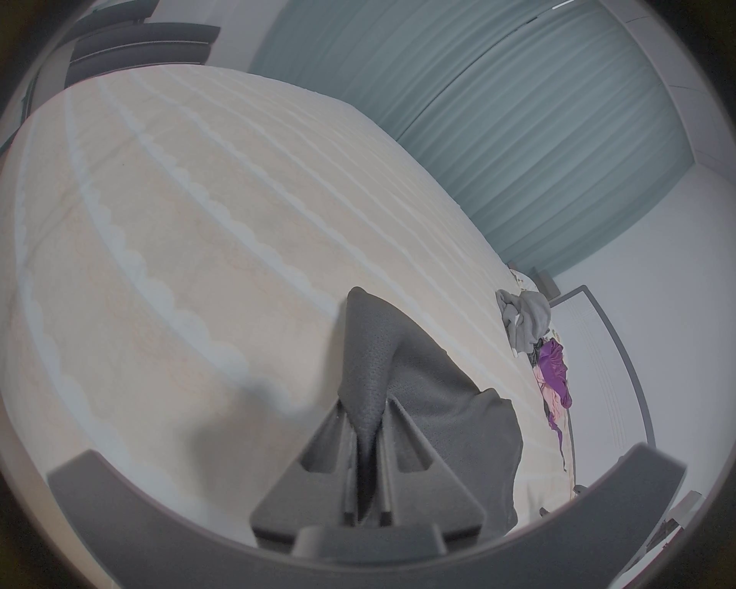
I'm wondering how far the surface at (508, 344) is from the surface at (247, 335). Round it. Use a full sentence.
Taking depth into account, the surface at (247, 335) and the surface at (508, 344) are 52 cm apart.
When you look at this photo, can you tell me which of the two, the surface at (533, 324) or the surface at (256, 313), is positioned farther away from the camera that took it? Use a full sentence.
Seen from the camera, of the surface at (533, 324) and the surface at (256, 313) the further one is the surface at (533, 324).
How far from the surface at (533, 324) is the surface at (201, 203)? Round it. Use a full sentence.
The surface at (201, 203) and the surface at (533, 324) are 64 cm apart.
For this image, is the surface at (205, 380) less than 5 cm away from the camera?
Nope
Depth estimate for the surface at (201, 203), please. Round it. Use a full sentence.
The surface at (201, 203) sits 12 cm from the camera.
Which sits closer to the camera, the surface at (247, 335) or the surface at (235, 200), in this frame? Use a full sentence.
Looking at the surface at (247, 335) and the surface at (235, 200), the camera sits closer to the surface at (247, 335).
